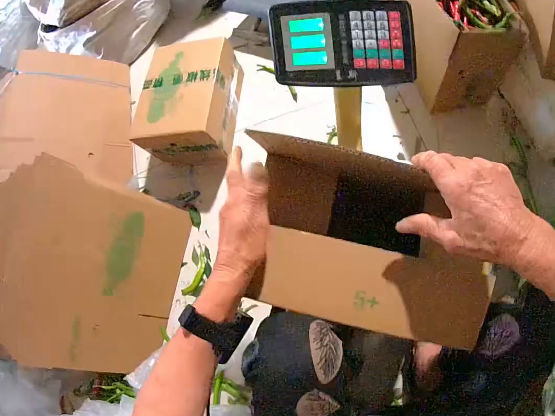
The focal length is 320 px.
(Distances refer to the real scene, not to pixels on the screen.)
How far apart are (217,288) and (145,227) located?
484 mm

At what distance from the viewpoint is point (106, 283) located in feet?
2.176

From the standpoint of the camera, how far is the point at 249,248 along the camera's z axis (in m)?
0.324

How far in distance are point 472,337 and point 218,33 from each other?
1.087 meters

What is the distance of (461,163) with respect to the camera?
0.252 metres

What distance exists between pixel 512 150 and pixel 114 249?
1040mm

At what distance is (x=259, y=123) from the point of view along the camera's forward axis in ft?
2.933

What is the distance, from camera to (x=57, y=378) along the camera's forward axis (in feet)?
1.881

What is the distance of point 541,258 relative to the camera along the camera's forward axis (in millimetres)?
191

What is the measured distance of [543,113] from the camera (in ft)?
2.150

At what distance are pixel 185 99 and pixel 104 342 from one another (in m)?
0.625

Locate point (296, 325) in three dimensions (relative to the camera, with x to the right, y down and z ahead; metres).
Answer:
(0.020, 0.124, 0.324)

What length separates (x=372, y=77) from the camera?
1.626 feet

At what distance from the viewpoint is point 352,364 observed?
2.036 feet

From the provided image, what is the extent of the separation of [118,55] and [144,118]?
0.490 meters

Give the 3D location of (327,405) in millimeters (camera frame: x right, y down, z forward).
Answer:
(55, 209, 292)

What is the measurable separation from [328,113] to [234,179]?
0.545 meters

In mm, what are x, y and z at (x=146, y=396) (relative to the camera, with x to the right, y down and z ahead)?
(-128, 182, 256)
